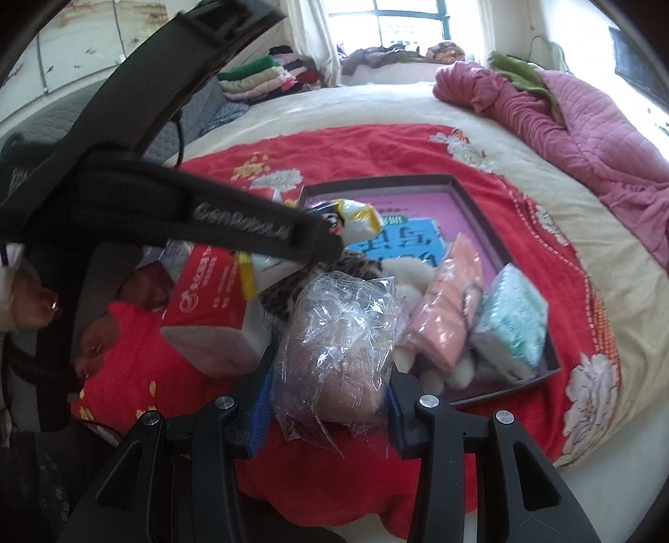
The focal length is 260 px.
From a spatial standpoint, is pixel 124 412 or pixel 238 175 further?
pixel 238 175

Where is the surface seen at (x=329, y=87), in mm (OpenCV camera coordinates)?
(2, -1903, 1934)

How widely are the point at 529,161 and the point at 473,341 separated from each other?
1.891 feet

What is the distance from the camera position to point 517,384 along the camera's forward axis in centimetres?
13.5

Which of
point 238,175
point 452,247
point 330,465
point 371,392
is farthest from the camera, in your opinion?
point 238,175

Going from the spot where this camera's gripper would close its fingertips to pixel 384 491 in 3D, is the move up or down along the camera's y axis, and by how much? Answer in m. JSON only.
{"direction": "down", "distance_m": 0.108}

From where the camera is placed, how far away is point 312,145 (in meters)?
0.538

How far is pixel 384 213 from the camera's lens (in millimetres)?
324

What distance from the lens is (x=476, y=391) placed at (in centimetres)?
15.9

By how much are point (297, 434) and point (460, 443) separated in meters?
0.067

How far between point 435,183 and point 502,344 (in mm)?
280

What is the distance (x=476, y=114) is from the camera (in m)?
0.689

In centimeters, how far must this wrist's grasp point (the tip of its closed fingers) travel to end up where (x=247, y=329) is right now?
6.4

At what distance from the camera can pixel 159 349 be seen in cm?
24.3

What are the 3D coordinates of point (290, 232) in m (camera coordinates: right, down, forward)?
(-0.012, -0.017, 0.079)

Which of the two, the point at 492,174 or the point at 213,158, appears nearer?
the point at 492,174

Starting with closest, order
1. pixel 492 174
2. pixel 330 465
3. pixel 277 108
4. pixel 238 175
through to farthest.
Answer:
pixel 330 465 → pixel 492 174 → pixel 238 175 → pixel 277 108

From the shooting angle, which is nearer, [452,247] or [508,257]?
[452,247]

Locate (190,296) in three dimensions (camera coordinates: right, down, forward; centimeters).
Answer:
(-10.1, 0.7, 17.0)

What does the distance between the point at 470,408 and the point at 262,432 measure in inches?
6.10

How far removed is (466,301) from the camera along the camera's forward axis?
0.155 meters

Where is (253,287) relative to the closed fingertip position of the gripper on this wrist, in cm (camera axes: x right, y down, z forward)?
(-4.1, -3.6, 0.2)

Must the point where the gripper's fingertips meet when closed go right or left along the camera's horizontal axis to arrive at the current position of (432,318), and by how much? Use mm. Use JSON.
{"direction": "right", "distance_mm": 61}

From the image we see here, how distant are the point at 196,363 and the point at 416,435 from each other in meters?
0.191

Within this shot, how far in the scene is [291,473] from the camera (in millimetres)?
152

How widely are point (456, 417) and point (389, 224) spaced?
0.273 m

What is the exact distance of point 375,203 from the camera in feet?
1.115
